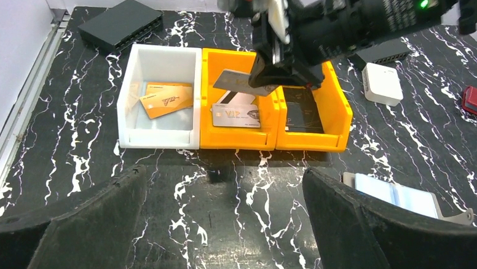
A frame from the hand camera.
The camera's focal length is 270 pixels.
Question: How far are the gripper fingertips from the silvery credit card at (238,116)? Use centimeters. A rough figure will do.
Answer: 35 centimeters.

